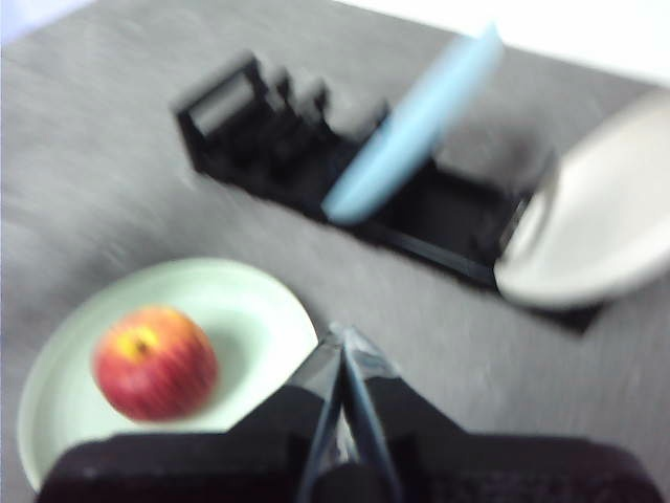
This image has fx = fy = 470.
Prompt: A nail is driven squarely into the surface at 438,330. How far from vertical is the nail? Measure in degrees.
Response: 0 degrees

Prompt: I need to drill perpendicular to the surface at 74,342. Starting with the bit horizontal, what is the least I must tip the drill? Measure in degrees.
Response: 69 degrees

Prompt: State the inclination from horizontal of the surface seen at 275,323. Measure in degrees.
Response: 29 degrees

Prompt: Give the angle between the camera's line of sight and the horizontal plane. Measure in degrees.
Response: 51 degrees

